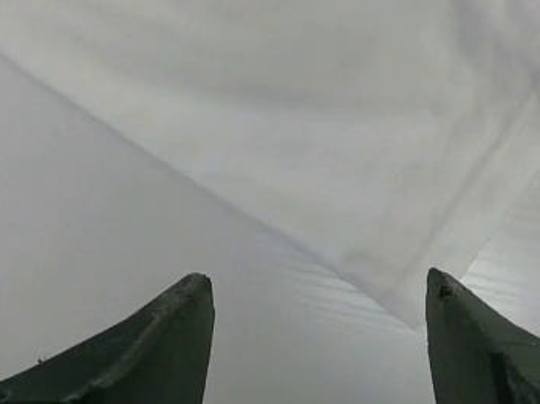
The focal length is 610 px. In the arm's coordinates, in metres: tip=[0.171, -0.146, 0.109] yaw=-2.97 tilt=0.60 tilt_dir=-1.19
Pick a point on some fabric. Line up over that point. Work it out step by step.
Fabric: at (364, 79)
Spot straight below the gripper: (354, 191)
Offset right in the image ~ 0.004 m
Offset up in the image ~ 0.044 m
Image right, in the arm's axes = (cos(yaw), sin(yaw)) = (cos(-2.97), sin(-2.97)) = (-0.985, -0.171)
Image up, in the arm's axes = (-sin(yaw), cos(yaw)) = (0.171, -0.985)
Move = offset right * image right + offset up * image up = 0.004 * (-0.985, -0.171) + 0.044 * (0.171, -0.985) = (0.004, -0.044) m
Target = tip + move = (0.171, -0.146) + (0.004, -0.044) = (0.175, -0.190) m
Distance to move = sqrt(0.004**2 + (-0.044)**2) = 0.044 m
Lined up to begin with (within 0.02 m)? 0.044 >= 0.02, so no
